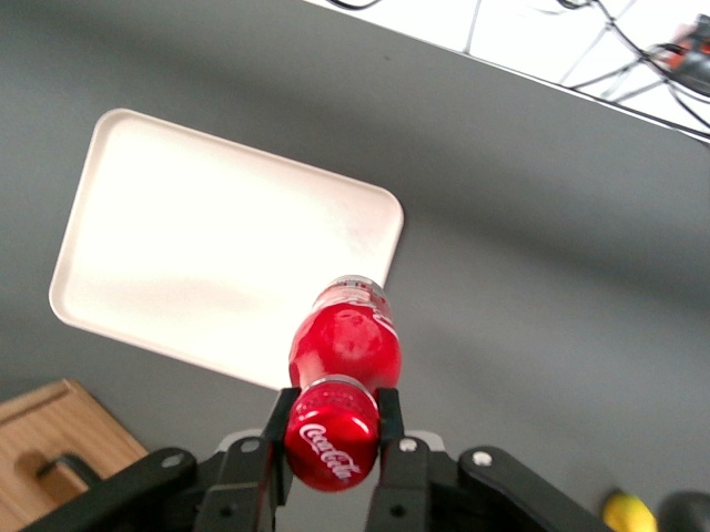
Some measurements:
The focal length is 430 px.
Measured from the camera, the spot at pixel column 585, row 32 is 513 mm away.
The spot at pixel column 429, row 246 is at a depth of 515 mm.
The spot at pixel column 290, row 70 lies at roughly 506 mm from the camera.
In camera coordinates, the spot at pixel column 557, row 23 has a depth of 512 mm.
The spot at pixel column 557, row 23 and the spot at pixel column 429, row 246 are 311 mm apart.
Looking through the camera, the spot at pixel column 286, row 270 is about 513 mm away.
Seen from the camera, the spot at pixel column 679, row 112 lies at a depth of 516 mm.
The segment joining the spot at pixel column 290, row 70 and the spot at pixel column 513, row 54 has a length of 269 mm.
